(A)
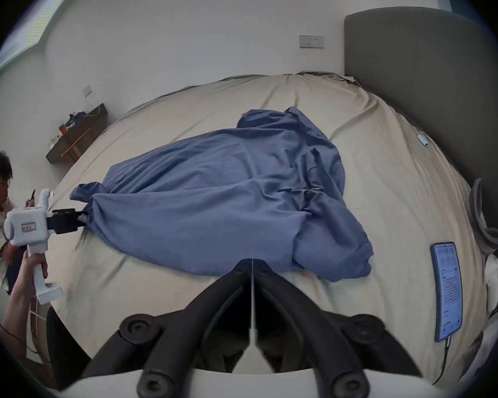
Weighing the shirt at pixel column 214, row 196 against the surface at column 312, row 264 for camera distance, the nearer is the surface at column 312, row 264.
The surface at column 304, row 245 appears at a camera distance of 181 mm.
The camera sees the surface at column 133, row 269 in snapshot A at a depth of 205 mm.
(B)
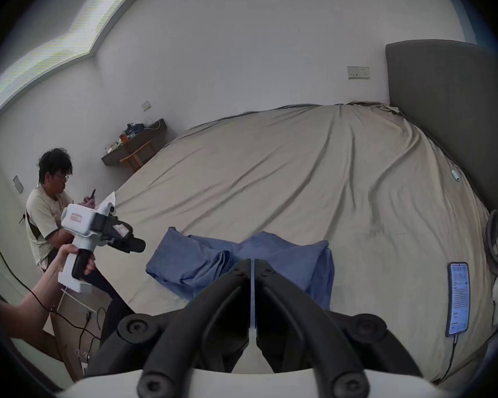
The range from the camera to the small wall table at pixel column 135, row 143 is 1328 mm.
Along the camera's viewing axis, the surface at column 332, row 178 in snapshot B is 440 mm out.
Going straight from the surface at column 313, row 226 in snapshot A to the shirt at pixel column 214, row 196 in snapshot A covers 143 mm.
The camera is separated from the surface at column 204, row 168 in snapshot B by 727 mm.
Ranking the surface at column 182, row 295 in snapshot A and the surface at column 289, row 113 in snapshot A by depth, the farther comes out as the surface at column 289, row 113 in snapshot A.
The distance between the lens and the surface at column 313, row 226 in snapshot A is 195 mm.
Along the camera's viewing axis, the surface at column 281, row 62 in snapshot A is 871 mm out.
